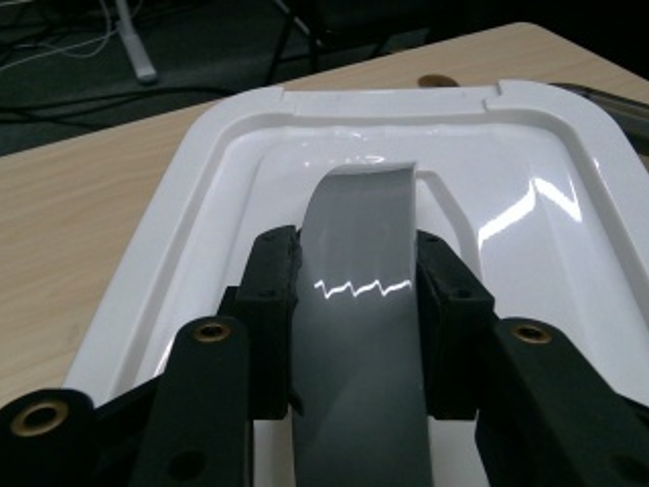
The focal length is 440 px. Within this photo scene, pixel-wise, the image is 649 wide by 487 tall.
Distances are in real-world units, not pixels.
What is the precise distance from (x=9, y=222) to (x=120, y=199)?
0.287 ft

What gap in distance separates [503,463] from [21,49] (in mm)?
2254

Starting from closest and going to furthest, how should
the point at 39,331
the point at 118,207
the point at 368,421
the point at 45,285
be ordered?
1. the point at 368,421
2. the point at 39,331
3. the point at 45,285
4. the point at 118,207

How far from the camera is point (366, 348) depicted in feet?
0.283

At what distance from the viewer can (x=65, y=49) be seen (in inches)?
69.65

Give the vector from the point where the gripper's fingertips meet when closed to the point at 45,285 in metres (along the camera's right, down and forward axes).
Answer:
(-0.209, 0.023, 0.198)

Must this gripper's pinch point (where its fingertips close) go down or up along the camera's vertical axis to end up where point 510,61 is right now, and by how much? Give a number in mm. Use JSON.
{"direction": "up", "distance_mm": 244}

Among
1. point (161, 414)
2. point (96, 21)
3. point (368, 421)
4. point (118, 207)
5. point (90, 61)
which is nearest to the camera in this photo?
point (161, 414)

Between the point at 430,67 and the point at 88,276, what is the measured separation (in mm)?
459

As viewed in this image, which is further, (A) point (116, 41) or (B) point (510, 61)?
(A) point (116, 41)

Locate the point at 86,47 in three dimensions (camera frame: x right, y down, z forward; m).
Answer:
(-0.996, -0.818, 1.796)

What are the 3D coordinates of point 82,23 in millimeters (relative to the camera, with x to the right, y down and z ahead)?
(-1089, -988, 1928)

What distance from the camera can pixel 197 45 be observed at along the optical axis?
1866mm

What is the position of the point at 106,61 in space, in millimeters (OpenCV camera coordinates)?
(-875, -728, 1728)

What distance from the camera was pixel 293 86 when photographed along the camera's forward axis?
0.507 m

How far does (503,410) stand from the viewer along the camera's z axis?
0.217ft

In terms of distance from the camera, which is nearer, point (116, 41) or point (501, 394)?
point (501, 394)

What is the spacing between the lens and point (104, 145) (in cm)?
41.9

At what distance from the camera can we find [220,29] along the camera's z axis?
197.3cm

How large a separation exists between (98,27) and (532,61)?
198.3 centimetres

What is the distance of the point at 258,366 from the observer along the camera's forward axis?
0.080m

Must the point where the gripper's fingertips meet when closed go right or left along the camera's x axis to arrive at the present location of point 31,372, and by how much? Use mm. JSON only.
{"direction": "left", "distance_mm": 191}

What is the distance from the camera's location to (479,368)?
0.250ft

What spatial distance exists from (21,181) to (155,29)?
1.860 m

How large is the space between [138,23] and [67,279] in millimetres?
2043

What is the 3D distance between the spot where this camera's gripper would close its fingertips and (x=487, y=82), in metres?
0.512

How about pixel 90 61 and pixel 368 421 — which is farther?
pixel 90 61
